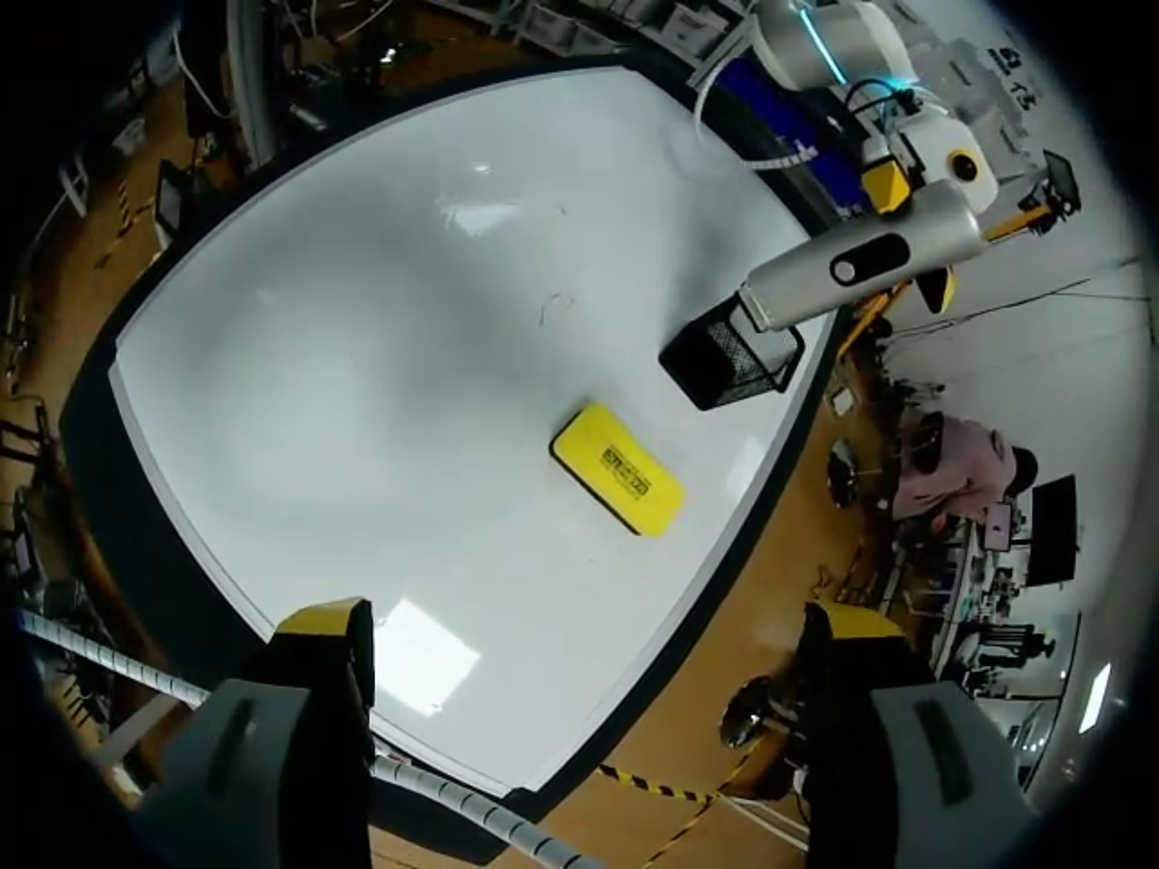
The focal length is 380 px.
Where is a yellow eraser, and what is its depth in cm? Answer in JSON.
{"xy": [602, 453], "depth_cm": 28.0}
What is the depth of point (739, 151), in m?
0.50
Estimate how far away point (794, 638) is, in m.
1.44
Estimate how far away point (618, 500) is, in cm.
28.0
